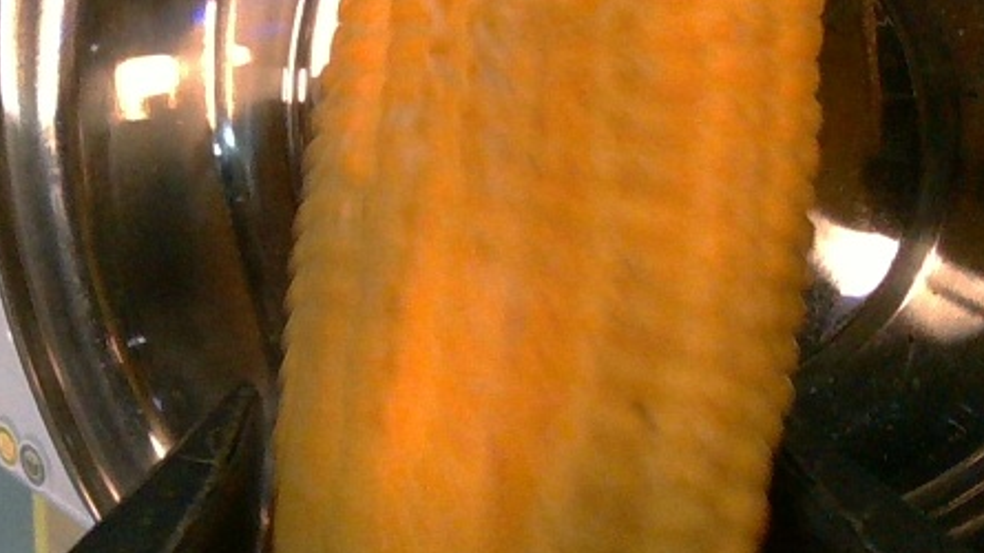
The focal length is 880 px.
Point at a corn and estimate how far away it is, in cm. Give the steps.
Location: (562, 160)
Opposite edges: (308, 185), (807, 236)
Apparent size = √((807 - 308)² + (236 - 185)²) = 502 px
Actual size ≈ 4.4 cm
Distance from the camera = focal length × actual size / apparent size = 880 × 4.4 / 502 = 7.7 cm
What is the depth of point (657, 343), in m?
0.069
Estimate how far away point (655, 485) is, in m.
0.070
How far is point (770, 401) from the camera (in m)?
0.075
